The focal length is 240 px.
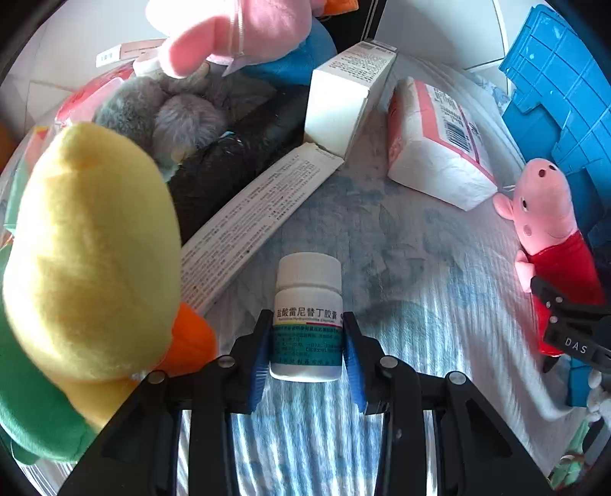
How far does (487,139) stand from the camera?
0.737 feet

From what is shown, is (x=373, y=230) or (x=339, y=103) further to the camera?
(x=373, y=230)

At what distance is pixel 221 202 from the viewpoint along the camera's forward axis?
12.8 centimetres

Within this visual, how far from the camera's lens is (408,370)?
6.9cm

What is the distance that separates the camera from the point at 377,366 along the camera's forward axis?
0.07m

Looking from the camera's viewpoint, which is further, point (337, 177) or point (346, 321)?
point (337, 177)

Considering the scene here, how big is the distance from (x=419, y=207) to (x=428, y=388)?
14.6 cm

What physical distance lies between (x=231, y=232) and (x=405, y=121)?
0.500 ft

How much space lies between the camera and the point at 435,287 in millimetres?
149

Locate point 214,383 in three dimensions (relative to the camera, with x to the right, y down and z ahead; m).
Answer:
(-0.028, 0.040, 0.063)

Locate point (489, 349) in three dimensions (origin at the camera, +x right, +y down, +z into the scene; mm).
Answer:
(150, 74, 135)

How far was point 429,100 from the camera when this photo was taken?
14.7cm

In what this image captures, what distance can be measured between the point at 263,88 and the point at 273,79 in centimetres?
1.2

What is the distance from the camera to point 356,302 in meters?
0.14

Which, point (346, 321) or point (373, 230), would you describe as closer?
point (346, 321)

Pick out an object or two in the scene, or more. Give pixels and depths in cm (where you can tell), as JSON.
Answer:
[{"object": "white medicine bottle", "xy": [307, 305], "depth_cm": 10.4}, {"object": "pink tissue pack", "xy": [438, 145], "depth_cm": 12.8}, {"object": "white box", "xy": [347, 95], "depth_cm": 11.5}, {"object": "blue-and-white cloth", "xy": [401, 267], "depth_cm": 15.3}, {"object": "long flat box", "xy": [251, 225], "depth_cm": 12.7}, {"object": "yellow plush", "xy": [88, 260]}]

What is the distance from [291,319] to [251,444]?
0.296 feet

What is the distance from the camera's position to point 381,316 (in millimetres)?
141
